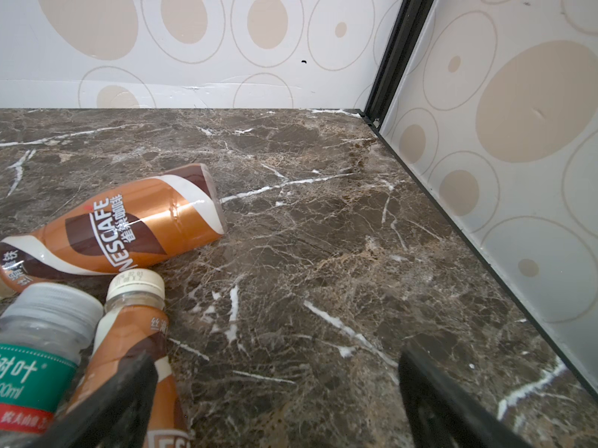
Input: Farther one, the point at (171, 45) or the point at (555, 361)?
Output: The point at (171, 45)
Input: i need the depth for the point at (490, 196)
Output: 12.6 inches
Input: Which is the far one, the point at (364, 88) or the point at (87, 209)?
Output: The point at (364, 88)
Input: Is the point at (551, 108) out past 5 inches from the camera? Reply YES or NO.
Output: YES
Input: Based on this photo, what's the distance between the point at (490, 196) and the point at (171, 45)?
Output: 17.8 inches
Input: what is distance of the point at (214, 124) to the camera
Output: 13.2 inches
